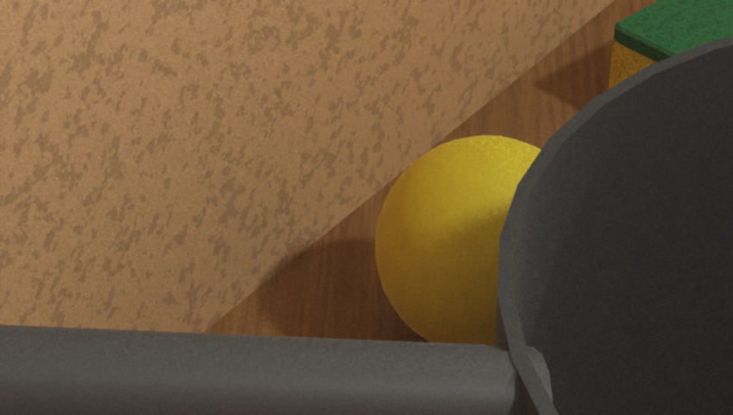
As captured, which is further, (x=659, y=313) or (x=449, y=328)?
(x=449, y=328)

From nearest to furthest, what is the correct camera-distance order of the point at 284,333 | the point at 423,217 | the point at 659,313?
the point at 659,313 < the point at 423,217 < the point at 284,333

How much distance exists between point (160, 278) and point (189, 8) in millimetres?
73

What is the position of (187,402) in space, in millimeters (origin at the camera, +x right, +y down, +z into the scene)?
(-29, 31, 319)

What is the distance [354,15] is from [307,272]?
0.235ft

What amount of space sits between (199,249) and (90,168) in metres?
0.059

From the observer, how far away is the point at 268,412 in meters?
0.323

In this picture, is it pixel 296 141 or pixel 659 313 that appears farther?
pixel 296 141

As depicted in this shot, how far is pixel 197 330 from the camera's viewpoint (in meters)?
0.519

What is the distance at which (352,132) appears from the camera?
0.549m

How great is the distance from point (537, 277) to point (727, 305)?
0.086 metres

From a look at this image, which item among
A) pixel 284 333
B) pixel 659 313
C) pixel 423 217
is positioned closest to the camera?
pixel 659 313

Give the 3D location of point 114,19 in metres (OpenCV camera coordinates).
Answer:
(-0.056, -0.042, 0.441)

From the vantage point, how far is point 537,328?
40.8cm

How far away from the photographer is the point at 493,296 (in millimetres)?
481

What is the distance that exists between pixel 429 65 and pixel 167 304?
0.387ft

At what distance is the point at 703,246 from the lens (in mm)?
452

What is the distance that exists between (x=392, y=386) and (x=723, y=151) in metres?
0.139

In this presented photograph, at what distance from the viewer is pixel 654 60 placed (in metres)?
0.586

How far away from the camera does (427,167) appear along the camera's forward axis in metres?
0.494

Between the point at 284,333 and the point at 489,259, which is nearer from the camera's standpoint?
the point at 489,259

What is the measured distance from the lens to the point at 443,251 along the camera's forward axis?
1.577 ft

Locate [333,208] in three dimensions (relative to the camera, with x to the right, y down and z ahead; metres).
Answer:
(-0.009, 0.000, 0.555)
